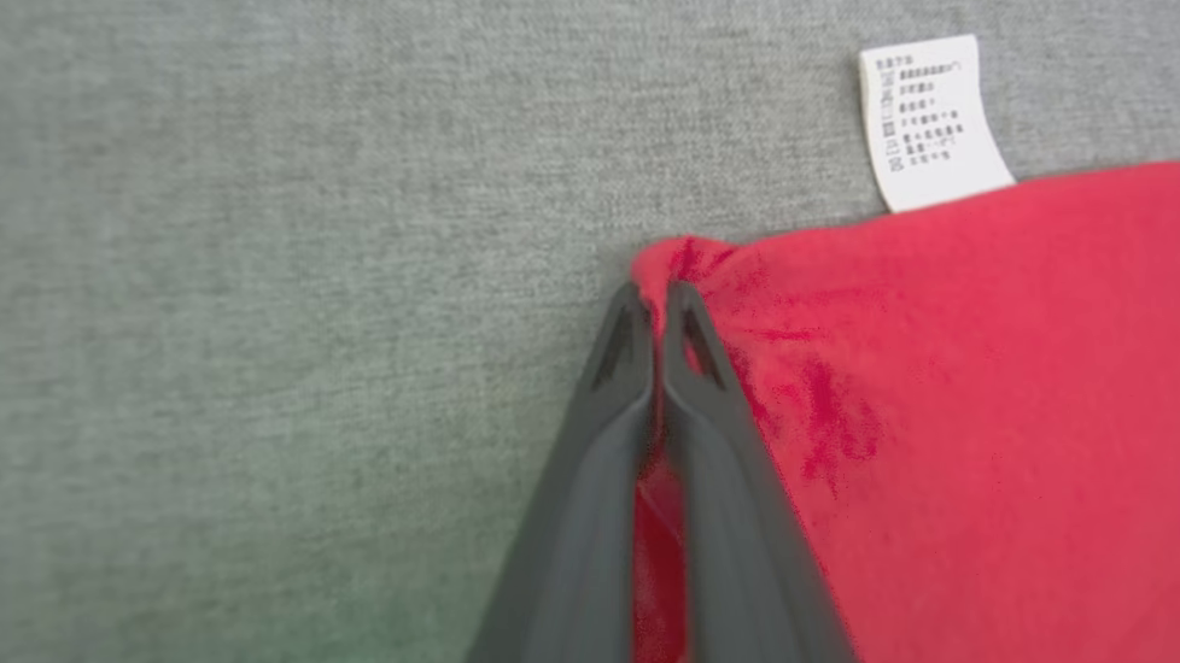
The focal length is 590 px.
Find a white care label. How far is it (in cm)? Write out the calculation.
Location: (929, 124)
Endpoints: (911, 43), (950, 200)
Size in the image = √((950 − 911)² + (200 − 43)²) = 162 px
True size ≈ 3.1 cm
Depth = focal length × true size / size in the image = 590 × 3.1 / 162 = 11.3 cm
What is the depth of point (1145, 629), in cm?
10.5
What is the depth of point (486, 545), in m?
0.088
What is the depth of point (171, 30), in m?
0.088
